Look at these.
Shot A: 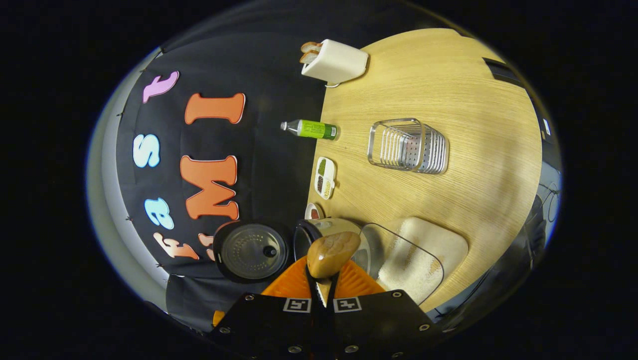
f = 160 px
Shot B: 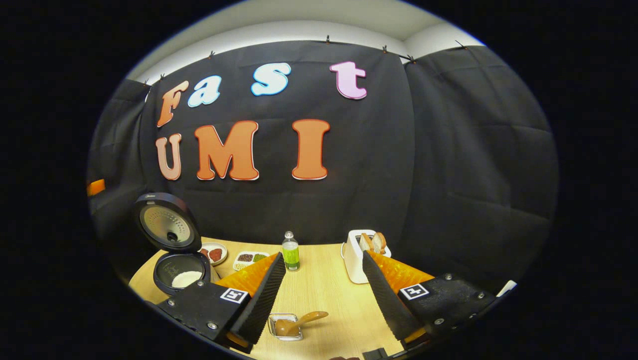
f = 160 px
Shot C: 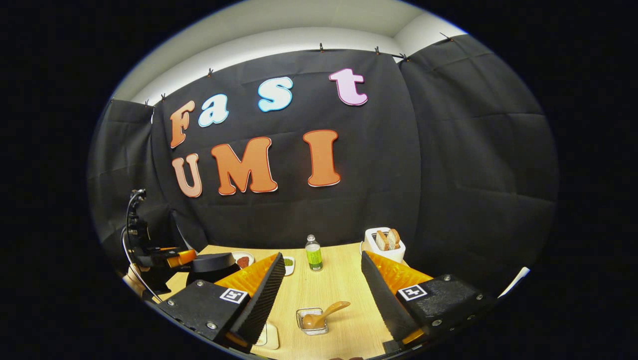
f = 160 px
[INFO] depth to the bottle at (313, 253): 59 centimeters
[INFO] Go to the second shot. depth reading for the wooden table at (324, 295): 41 centimeters
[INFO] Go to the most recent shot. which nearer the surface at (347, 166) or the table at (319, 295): The table at (319, 295)
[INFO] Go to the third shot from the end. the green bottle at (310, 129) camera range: 50 centimeters
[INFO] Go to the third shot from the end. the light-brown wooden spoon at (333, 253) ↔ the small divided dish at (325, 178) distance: 55 centimeters
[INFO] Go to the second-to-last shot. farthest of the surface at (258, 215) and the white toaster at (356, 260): The surface at (258, 215)
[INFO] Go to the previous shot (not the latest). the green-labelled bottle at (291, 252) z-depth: 53 centimeters
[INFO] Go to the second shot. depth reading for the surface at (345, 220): 82 centimeters
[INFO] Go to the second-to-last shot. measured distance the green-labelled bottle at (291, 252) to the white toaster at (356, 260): 24 centimeters
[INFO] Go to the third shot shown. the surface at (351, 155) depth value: 78 centimeters
